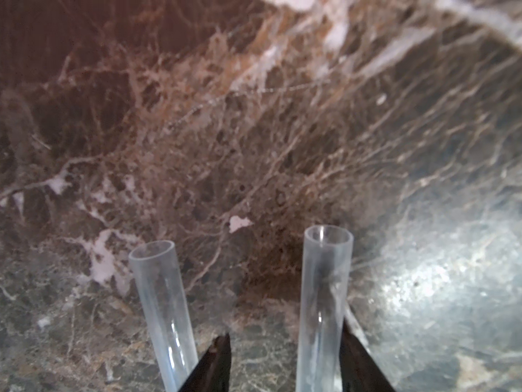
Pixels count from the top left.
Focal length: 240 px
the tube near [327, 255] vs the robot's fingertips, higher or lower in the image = higher
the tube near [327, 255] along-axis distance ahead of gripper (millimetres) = 7
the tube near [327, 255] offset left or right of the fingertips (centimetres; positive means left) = -1.6
